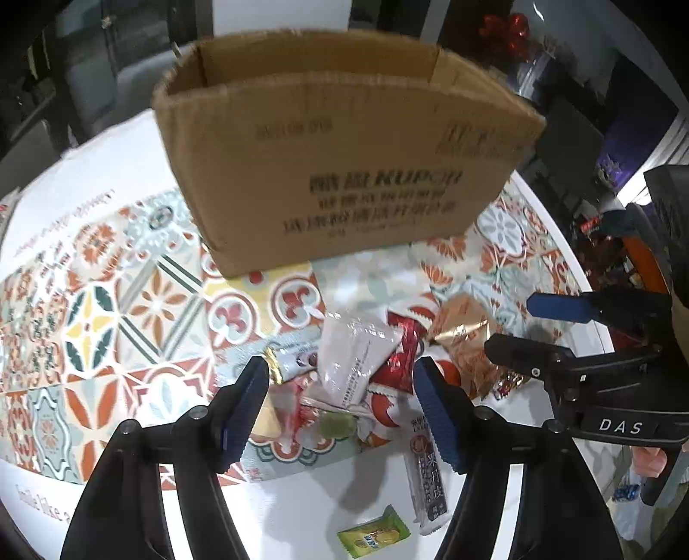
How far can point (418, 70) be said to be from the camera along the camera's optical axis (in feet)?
0.613

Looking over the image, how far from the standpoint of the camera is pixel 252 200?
0.415 feet

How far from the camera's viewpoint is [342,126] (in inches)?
3.93

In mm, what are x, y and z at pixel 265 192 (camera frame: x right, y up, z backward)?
(-39, 51, -124)

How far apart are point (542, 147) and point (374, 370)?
159.0cm

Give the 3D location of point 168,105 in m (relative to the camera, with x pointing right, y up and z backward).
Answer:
(-0.064, 0.069, -0.063)

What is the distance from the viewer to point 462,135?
0.116 meters

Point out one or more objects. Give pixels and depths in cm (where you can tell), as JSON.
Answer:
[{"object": "long bar", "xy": [426, 478], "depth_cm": 14.0}, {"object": "open cardboard box", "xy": [345, 142], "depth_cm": 10.9}, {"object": "green packet", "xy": [373, 534]}, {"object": "white packet", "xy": [353, 358], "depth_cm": 15.7}, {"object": "red wrapper", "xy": [403, 349], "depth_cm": 17.2}]

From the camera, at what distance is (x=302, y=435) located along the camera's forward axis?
0.516 ft

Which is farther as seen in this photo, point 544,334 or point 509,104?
point 544,334

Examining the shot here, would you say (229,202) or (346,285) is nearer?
(229,202)

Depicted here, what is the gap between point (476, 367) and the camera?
0.530 feet

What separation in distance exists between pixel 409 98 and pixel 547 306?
15.7 centimetres

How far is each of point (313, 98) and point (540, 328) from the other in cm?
27.8

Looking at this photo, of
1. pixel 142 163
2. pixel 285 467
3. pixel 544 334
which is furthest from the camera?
pixel 142 163

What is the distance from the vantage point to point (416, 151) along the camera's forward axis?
0.124 meters

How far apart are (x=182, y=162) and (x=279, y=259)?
109mm

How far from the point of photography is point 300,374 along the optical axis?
0.172 meters
